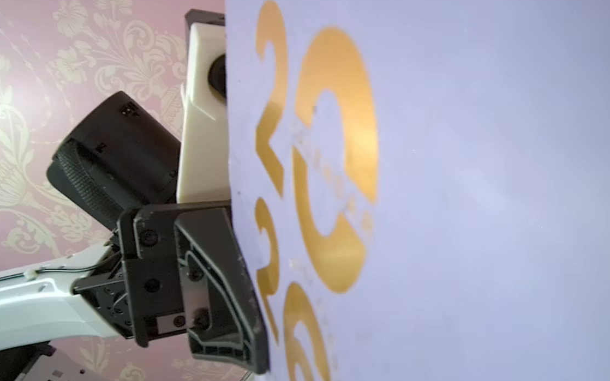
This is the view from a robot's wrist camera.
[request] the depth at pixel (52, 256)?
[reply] ~74.0 cm
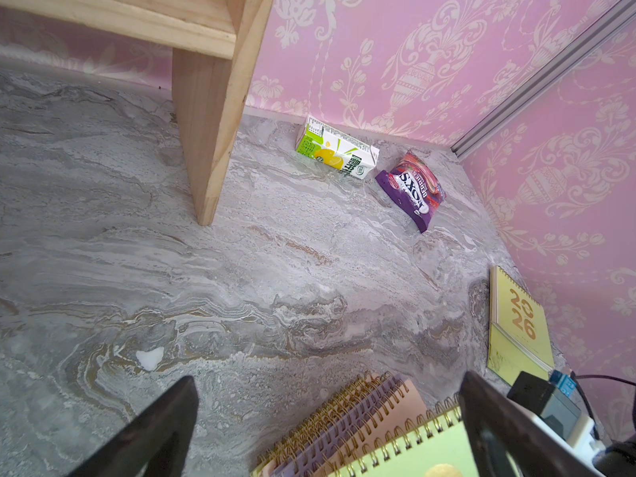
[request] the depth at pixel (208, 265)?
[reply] ~30.6 cm
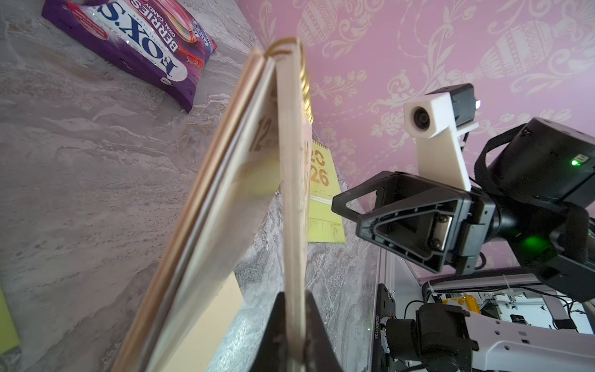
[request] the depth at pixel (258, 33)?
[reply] ~53.6 cm
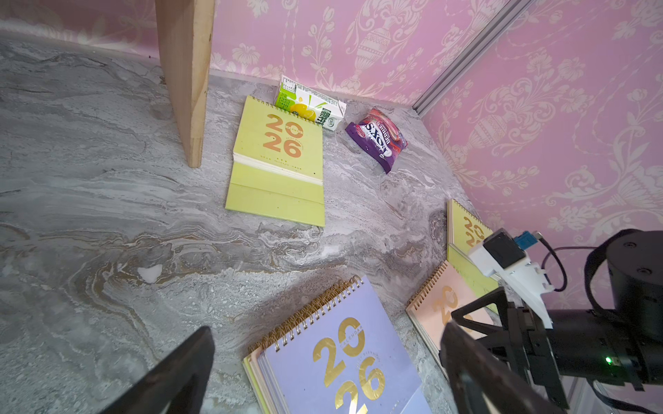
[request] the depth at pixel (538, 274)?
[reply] ~24.7 cm
